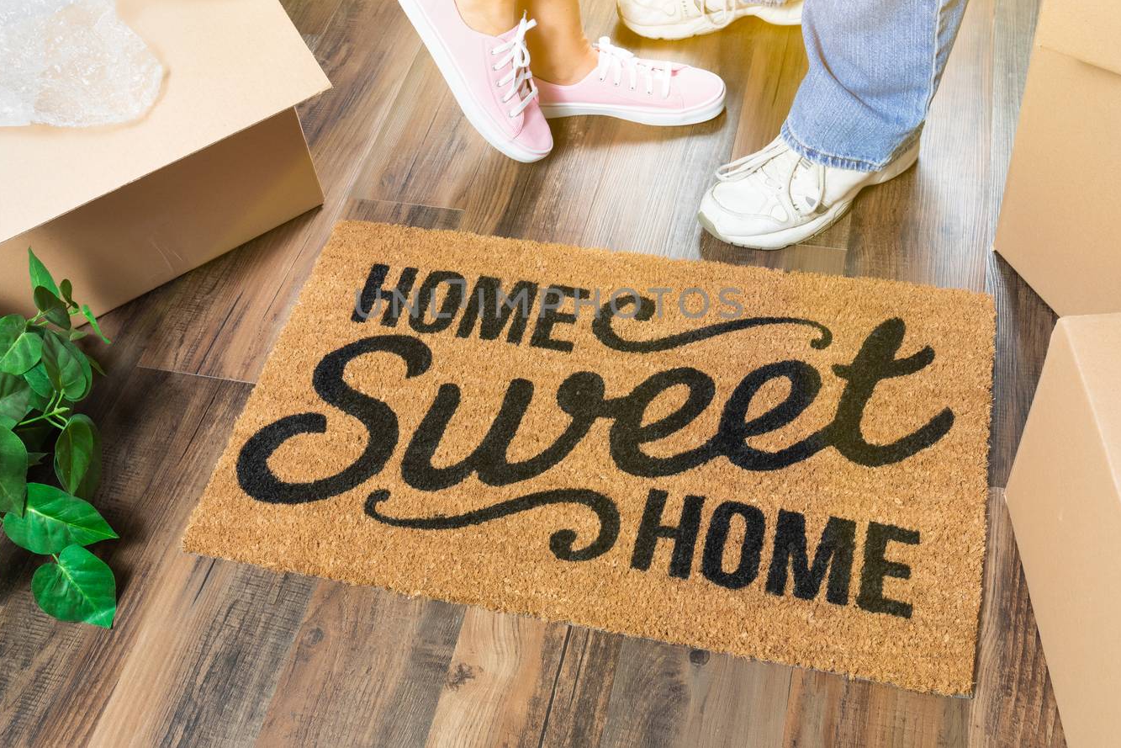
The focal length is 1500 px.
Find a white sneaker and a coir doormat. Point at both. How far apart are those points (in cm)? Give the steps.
White sneaker: pixel (785, 196), depth ≈ 151.6 cm
Coir doormat: pixel (630, 445), depth ≈ 137.4 cm
Gap in the image plane ≈ 28.9 cm
Depth gap = 151.6 - 137.4 = 14.2 cm
Distance = √(gap in the image plane² + depth gap²) = √(28.9² + 14.2²) = 32.2 cm
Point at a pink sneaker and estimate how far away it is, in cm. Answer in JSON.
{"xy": [475, 61], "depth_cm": 156.2}
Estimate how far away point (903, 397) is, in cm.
138.8
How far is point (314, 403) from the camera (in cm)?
142.5
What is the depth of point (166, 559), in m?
1.34
